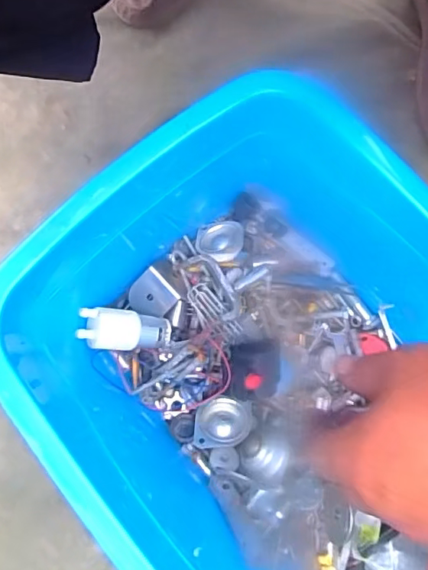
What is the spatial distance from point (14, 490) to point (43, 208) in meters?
0.273

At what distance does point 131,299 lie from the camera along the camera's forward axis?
48.4 cm

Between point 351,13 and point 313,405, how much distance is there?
42.7cm

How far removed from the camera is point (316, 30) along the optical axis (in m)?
0.549

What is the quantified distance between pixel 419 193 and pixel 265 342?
21.3 centimetres

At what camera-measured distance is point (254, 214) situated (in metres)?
0.506

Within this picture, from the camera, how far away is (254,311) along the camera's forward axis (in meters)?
0.489

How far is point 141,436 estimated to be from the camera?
19.02 inches

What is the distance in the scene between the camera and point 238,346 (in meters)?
0.487

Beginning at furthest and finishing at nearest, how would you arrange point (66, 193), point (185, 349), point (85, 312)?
point (66, 193) > point (185, 349) > point (85, 312)

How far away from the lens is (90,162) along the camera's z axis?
537mm

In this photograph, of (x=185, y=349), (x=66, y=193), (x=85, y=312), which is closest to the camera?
(x=85, y=312)

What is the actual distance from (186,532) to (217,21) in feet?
1.675

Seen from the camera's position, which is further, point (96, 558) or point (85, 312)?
point (96, 558)

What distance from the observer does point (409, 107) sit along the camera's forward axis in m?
0.530

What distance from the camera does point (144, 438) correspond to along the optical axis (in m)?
0.484

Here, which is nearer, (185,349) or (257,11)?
(185,349)

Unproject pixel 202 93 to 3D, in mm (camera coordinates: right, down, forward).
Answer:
(-12, -211, 549)

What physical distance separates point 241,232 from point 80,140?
7.89 inches

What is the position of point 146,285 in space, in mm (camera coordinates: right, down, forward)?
(-64, 0, 489)

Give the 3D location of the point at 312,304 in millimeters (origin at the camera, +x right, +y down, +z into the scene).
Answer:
(95, 18, 497)

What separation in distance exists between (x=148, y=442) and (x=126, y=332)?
0.365 ft

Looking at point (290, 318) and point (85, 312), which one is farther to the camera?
point (290, 318)
